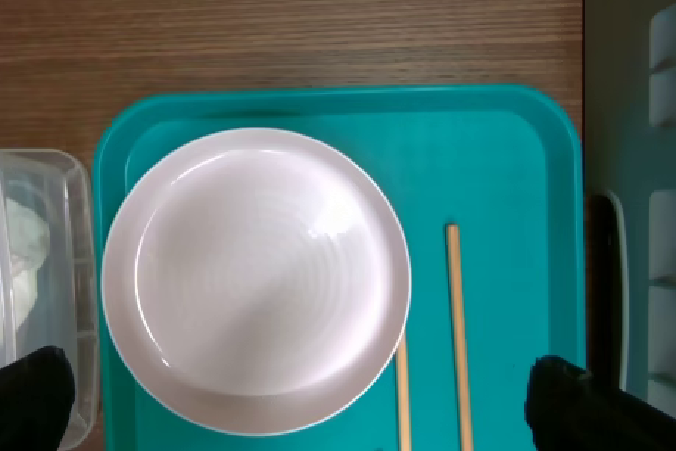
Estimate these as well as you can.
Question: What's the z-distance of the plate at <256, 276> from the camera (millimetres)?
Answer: 304 millimetres

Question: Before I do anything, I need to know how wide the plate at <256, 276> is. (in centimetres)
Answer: 18.5 centimetres

